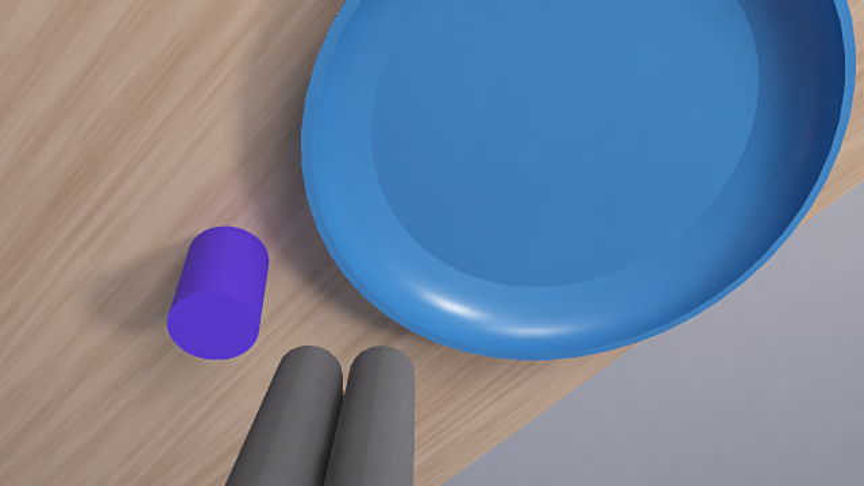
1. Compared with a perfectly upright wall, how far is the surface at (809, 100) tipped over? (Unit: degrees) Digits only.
48
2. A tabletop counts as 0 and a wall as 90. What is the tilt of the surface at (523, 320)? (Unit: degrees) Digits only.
37
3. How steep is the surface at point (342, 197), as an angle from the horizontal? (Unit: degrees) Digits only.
39
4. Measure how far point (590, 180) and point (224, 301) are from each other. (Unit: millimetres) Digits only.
178
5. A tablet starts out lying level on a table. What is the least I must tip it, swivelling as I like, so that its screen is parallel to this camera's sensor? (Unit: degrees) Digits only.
35
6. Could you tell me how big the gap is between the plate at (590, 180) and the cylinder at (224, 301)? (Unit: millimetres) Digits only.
37
